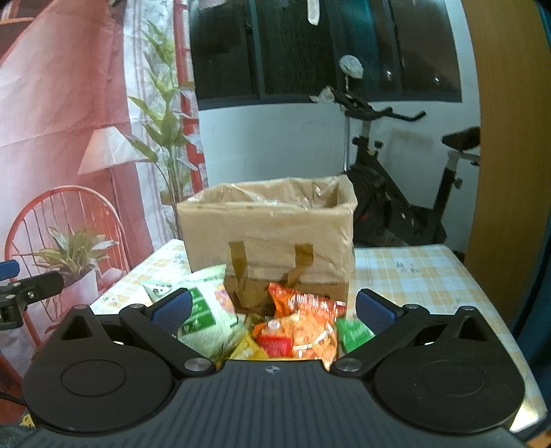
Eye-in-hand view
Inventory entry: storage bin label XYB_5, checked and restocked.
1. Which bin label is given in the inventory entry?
XYB_5
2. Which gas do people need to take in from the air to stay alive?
People need to take in oxygen.
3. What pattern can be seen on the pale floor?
The floor has a grid of lines, like square tiles.
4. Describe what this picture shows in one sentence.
A black two-fingered gripper is in front of colorful packs and an open cardboard box, in a room with plants, windows and an exercise bike.
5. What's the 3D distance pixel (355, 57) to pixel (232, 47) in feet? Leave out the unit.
3
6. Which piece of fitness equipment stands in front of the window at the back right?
An exercise bike
